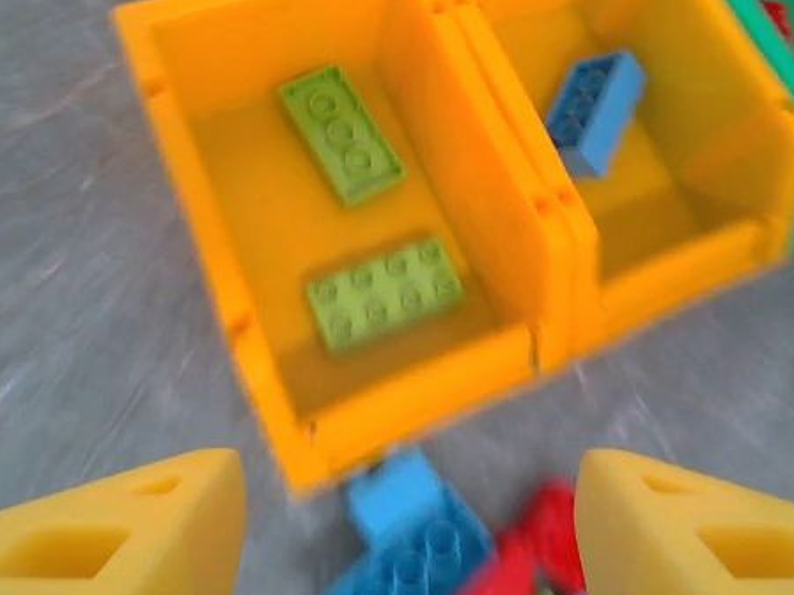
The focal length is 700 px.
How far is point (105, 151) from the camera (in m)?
0.308
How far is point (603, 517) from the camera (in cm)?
8.4
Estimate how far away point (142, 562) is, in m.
0.062
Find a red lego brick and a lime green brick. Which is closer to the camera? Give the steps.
Red lego brick: at (544, 528), depth ≈ 27.0 cm
Lime green brick: at (360, 162), depth ≈ 31.5 cm
Depths: 27.0 < 31.5
Closer to the camera: red lego brick
